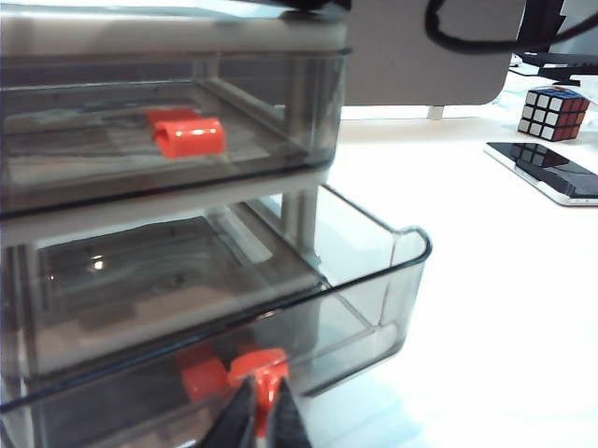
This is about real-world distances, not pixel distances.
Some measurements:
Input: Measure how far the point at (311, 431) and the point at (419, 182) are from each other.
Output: around 12.3 inches
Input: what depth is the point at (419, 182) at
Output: around 17.3 inches
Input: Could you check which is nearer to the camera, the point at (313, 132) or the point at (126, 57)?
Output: the point at (126, 57)
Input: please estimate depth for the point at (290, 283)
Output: around 7.2 inches
